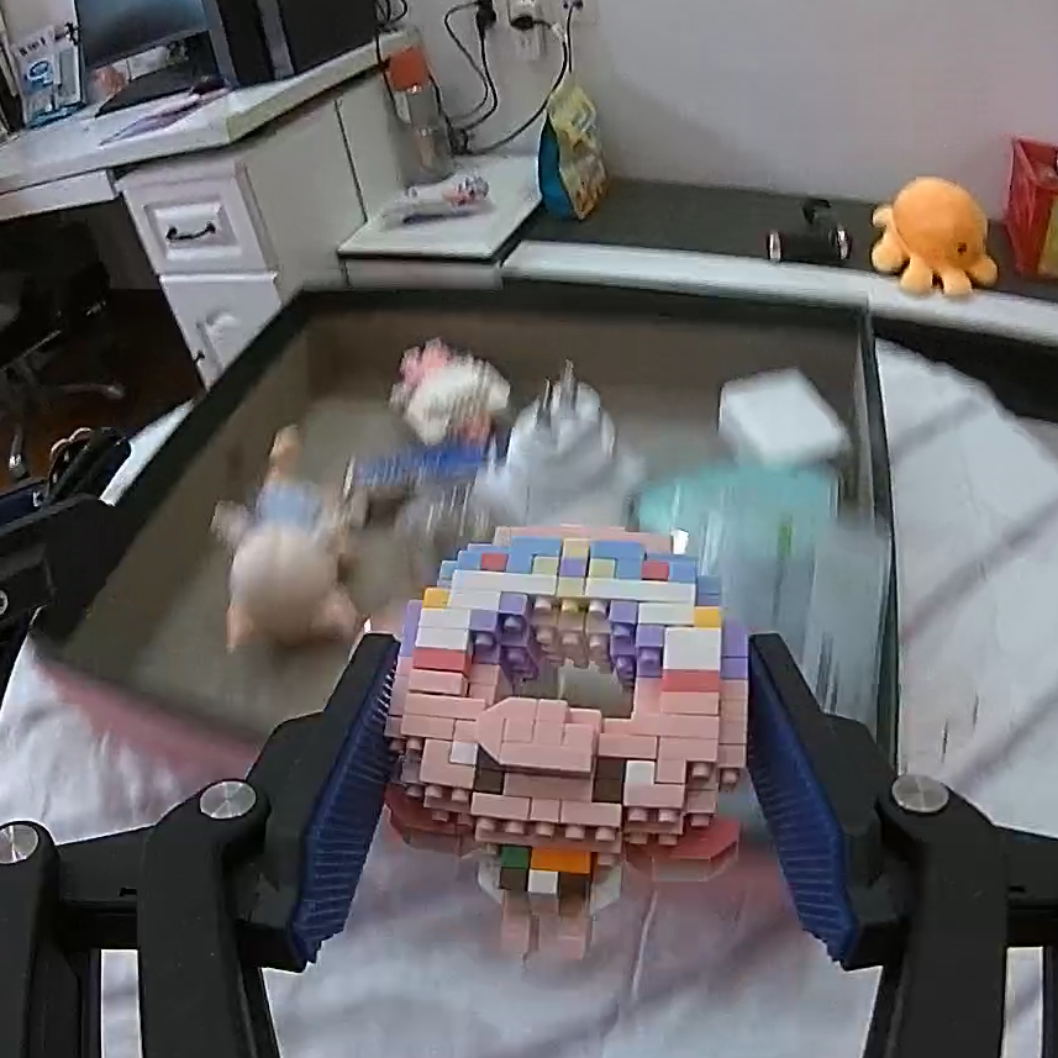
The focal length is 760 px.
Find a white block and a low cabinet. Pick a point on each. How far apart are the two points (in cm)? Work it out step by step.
White block: pixel (779, 415), depth ≈ 30.5 cm
Low cabinet: pixel (1014, 322), depth ≈ 90.9 cm
Gap in the image plane ≈ 55.9 cm
Depth gap = 90.9 - 30.5 = 60.4 cm
Straight-line distance = √(gap in the image plane² + depth gap²) = √(55.9² + 60.4²) = 82.3 cm
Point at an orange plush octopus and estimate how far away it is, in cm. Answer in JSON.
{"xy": [933, 236], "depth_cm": 94.5}
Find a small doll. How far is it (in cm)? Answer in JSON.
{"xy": [285, 557], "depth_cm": 25.5}
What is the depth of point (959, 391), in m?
0.338
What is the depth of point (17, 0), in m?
1.489
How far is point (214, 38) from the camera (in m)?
1.047
